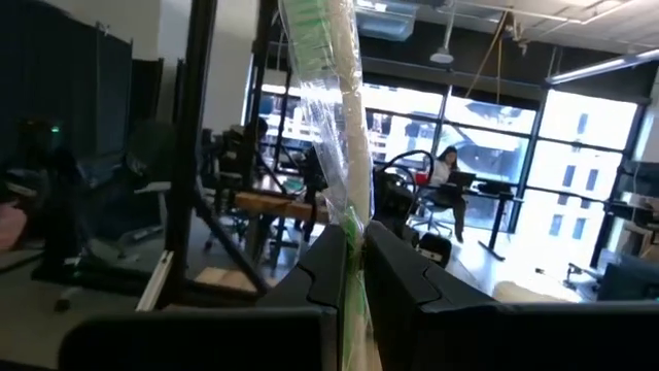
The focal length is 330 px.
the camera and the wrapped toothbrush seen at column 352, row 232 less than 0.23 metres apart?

yep

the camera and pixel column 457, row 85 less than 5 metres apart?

yep

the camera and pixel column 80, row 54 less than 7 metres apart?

yep

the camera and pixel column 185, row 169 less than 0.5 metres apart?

nope

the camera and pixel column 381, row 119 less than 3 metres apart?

nope

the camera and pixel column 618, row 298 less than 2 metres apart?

nope

